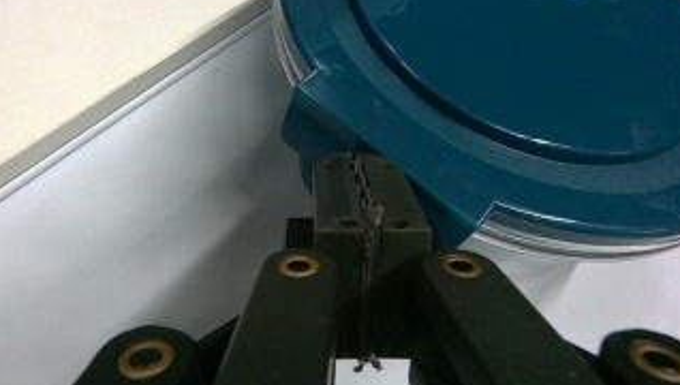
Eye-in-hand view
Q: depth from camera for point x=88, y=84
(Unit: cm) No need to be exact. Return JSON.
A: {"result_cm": 16}
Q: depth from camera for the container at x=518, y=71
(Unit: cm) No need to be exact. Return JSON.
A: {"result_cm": 10}
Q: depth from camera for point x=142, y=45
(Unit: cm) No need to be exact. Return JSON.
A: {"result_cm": 17}
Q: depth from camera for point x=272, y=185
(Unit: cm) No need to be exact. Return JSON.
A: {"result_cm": 17}
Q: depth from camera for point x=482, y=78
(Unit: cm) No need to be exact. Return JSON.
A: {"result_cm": 10}
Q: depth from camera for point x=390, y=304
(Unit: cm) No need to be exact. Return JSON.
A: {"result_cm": 8}
